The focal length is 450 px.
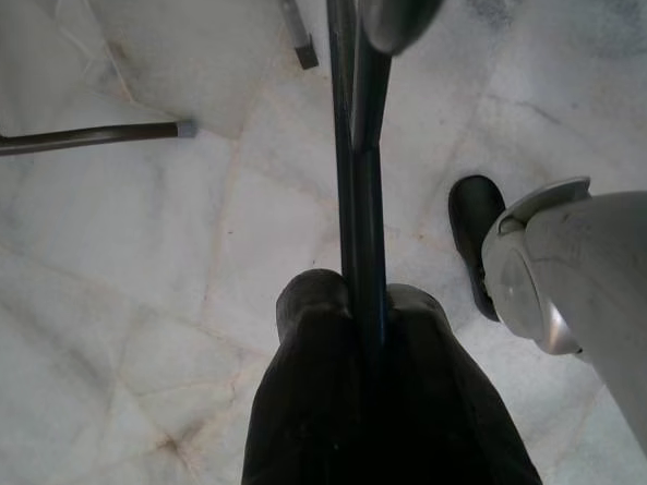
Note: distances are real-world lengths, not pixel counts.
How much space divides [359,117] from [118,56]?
0.670 m

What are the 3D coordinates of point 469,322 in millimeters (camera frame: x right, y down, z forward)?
(204, 112, 617)

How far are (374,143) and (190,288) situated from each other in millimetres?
640

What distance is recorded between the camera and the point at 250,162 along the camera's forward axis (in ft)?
2.037

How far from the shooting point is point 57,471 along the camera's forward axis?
2.575 feet

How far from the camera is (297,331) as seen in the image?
72 mm

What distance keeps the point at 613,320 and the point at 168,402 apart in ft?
2.265

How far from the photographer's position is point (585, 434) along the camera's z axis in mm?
620

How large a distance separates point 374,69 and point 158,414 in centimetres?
77.8

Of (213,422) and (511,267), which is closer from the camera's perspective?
(511,267)

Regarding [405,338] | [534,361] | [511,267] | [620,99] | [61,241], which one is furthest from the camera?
[61,241]

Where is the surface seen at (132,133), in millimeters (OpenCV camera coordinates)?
(-245, -140, 565)

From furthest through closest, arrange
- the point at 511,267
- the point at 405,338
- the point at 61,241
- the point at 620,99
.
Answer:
the point at 61,241, the point at 620,99, the point at 511,267, the point at 405,338

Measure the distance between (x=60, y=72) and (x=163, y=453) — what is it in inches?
24.53

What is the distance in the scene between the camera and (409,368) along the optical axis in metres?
0.066

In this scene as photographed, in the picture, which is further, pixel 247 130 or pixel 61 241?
pixel 61 241

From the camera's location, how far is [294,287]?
8.9 centimetres

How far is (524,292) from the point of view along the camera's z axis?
0.969 ft

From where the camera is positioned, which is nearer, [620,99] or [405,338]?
[405,338]

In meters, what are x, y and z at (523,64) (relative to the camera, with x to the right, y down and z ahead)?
(0.248, -0.221, 0.553)

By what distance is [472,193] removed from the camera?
563 millimetres

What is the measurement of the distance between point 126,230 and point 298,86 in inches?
13.33

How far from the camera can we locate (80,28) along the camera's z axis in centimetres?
61.9
